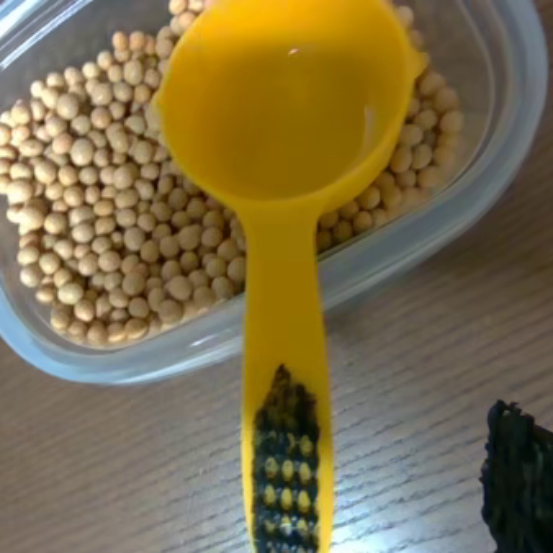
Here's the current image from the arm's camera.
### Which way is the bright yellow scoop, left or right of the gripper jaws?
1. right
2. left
1

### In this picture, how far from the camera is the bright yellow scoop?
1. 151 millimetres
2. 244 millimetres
1

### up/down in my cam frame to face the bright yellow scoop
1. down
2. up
2

